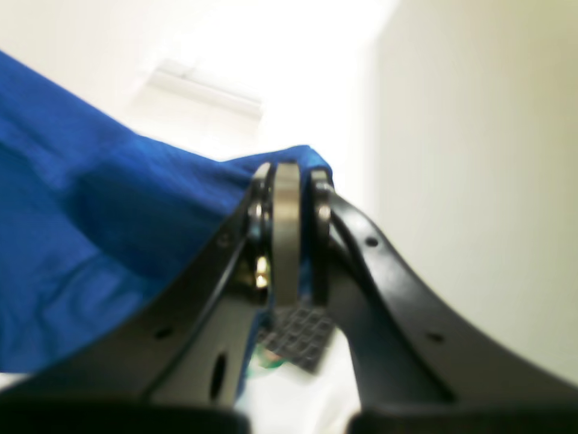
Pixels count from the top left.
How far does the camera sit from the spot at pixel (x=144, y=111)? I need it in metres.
0.553 m from the camera.
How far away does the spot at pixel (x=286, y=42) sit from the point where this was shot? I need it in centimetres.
Somewhere near 69.2 cm.
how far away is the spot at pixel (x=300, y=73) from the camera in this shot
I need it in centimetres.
That's 67.6 cm.
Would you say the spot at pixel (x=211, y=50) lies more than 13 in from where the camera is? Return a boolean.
True
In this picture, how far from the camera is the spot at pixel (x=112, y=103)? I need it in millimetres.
That's 542 mm.
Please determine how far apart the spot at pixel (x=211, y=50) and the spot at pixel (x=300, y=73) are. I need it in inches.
Roughly 7.1 in.
